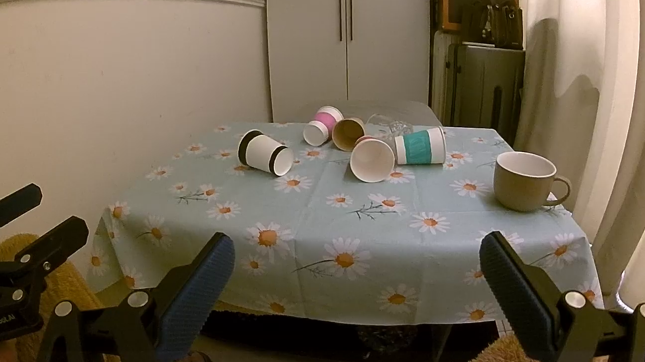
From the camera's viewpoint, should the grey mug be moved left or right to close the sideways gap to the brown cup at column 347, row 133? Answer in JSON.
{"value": "left"}

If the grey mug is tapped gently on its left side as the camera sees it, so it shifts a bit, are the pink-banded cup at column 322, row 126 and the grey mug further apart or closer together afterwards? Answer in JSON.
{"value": "further apart"}

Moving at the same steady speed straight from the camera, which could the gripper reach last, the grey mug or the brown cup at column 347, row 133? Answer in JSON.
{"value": "the brown cup"}

